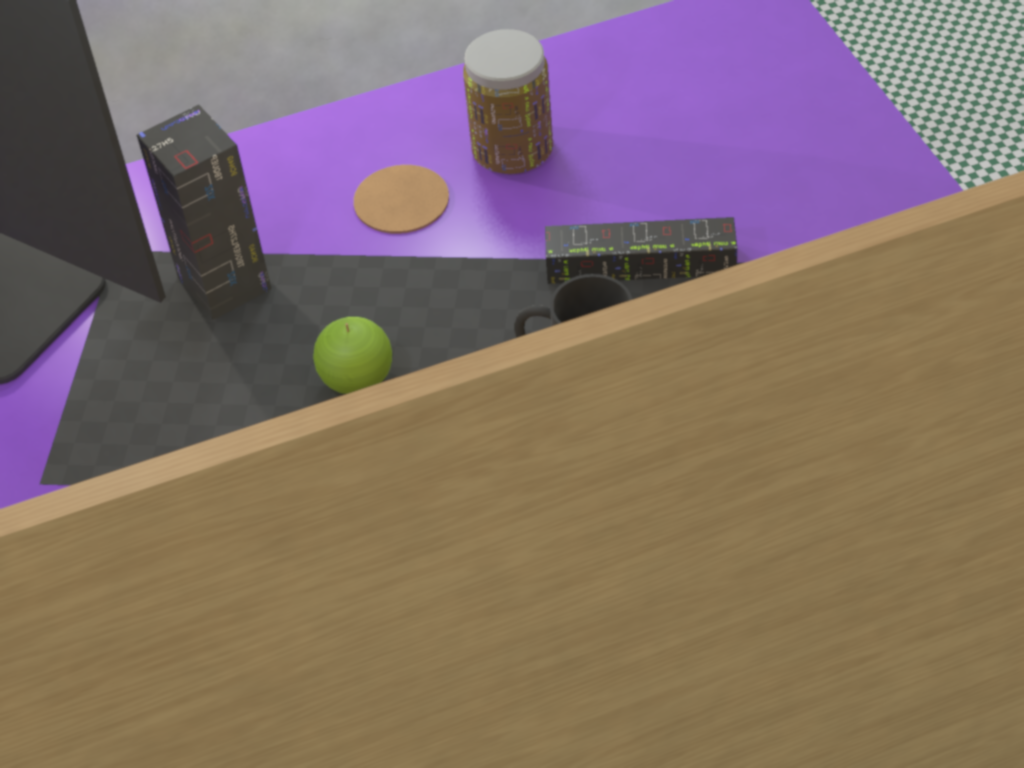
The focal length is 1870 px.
front-most of the spot at pixel (382, 426), the coaster near (401, 199): The spot at pixel (382, 426)
camera depth of the spot at pixel (673, 268): 1.81 m
the spot at pixel (65, 316) distance to camera: 1.83 m
